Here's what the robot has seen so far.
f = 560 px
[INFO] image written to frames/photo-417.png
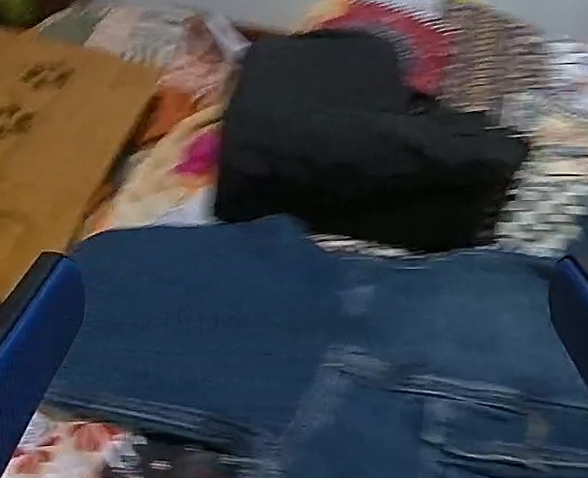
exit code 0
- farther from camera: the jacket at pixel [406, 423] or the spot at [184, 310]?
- the spot at [184, 310]
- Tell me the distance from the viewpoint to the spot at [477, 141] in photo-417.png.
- about 0.416 metres
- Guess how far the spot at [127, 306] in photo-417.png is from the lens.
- about 0.351 metres
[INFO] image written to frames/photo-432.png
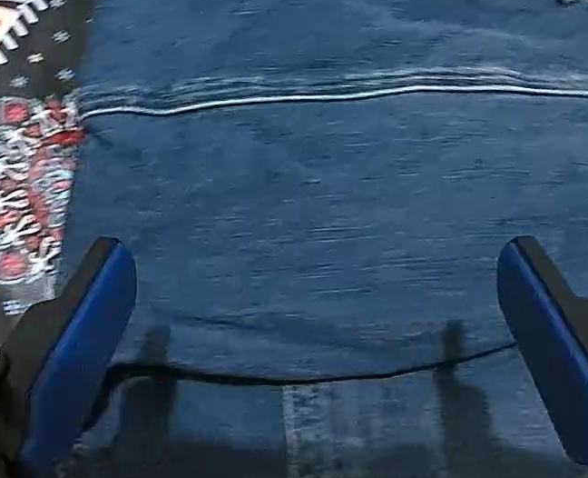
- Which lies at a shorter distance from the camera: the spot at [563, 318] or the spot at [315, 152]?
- the spot at [563, 318]
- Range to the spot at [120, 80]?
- about 0.209 metres
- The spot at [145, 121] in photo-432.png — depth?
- about 0.202 metres
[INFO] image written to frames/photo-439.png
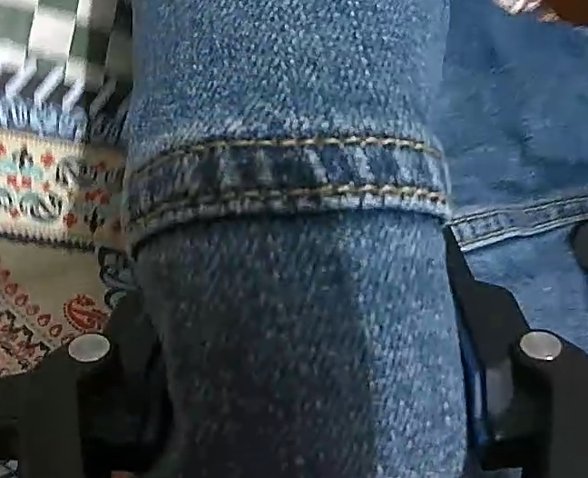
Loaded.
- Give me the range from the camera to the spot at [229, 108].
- about 0.090 metres
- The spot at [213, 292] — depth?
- about 0.086 metres
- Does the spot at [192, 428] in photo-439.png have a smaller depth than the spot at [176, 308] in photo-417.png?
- yes
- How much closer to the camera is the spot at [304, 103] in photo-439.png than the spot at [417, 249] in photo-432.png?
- 0.091 metres
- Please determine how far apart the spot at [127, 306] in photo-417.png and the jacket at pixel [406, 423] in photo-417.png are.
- about 0.186 metres
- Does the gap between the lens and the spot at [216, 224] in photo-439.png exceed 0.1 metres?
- no
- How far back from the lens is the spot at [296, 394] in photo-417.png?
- about 0.312 metres
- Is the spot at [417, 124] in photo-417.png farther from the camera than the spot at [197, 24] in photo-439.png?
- yes
